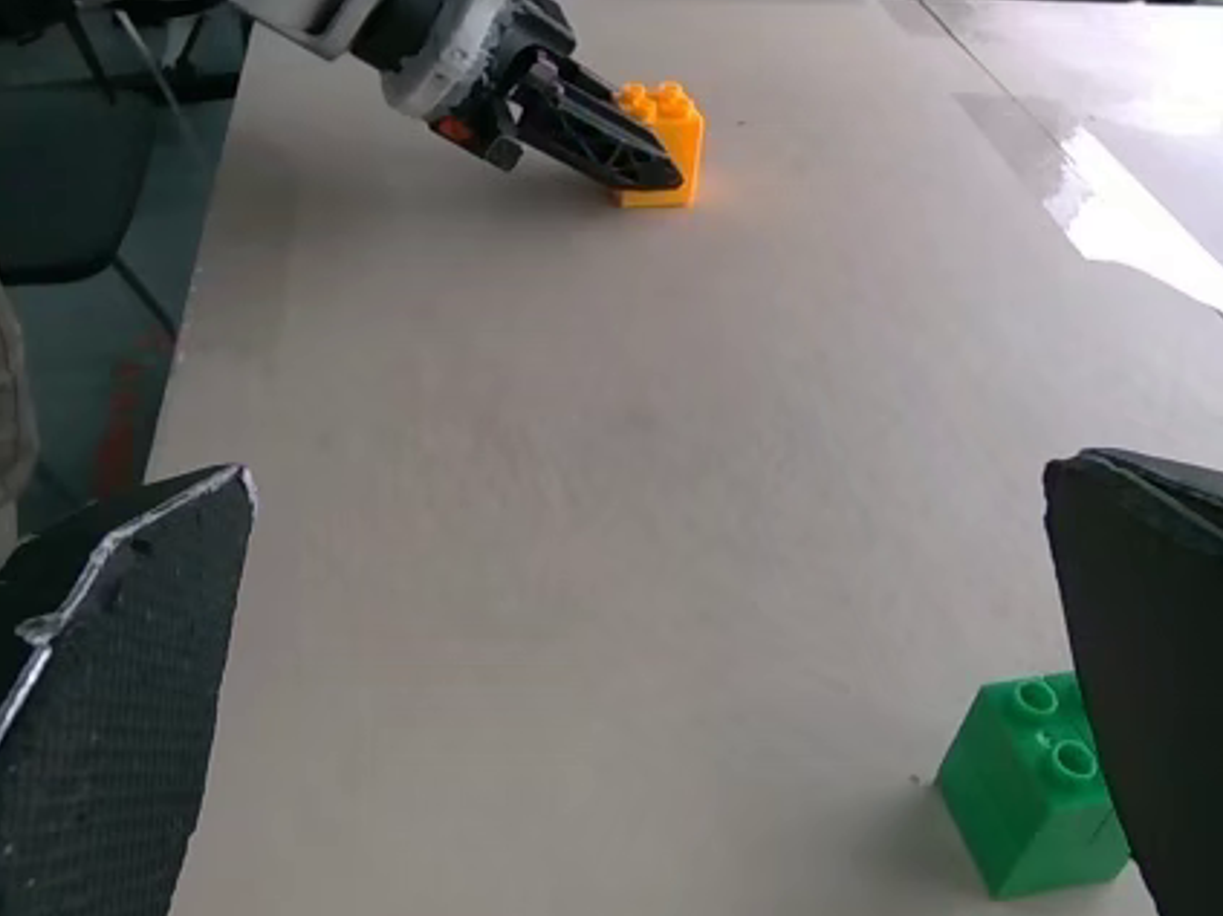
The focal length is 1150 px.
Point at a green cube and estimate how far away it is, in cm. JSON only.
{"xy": [1019, 775], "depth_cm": 23.7}
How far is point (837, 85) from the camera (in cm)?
60.3
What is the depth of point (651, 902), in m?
0.24
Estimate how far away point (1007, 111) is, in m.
0.59
